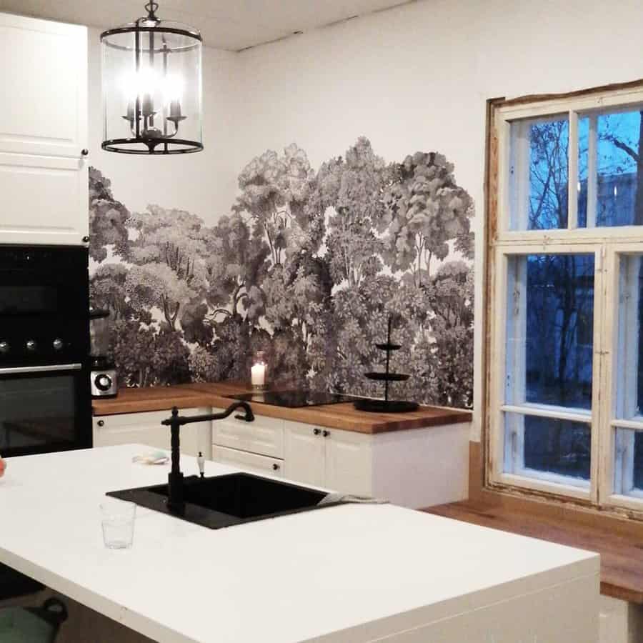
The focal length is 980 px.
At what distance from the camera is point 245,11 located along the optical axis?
4.80 m

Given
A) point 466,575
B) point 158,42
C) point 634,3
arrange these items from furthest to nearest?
point 634,3 → point 158,42 → point 466,575

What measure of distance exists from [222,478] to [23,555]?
2.88 feet

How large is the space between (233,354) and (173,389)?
536mm

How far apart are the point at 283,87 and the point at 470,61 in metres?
1.37

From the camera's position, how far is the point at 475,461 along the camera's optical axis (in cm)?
434

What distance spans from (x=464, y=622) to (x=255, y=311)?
12.6 feet

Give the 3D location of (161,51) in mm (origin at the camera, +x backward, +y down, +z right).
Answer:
(-2484, -687, -406)

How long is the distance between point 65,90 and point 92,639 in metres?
2.66

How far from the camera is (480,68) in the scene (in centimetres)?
427

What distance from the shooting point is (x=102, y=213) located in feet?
17.0

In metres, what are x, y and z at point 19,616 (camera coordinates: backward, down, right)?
(-2.39, 0.72, -0.74)

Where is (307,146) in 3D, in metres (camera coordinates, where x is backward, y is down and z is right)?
(-5.21, -0.93, -0.07)

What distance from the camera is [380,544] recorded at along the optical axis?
228 centimetres

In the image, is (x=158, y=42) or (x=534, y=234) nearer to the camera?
(x=158, y=42)

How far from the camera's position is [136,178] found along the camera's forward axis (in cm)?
532

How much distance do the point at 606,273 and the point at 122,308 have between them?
2.65m

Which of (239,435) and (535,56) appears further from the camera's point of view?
(239,435)

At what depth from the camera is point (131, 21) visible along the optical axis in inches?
199

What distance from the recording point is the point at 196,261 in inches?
219

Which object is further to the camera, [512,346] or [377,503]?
[512,346]

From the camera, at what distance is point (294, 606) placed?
1821 mm

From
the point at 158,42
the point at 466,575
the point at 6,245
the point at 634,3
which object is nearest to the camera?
the point at 466,575
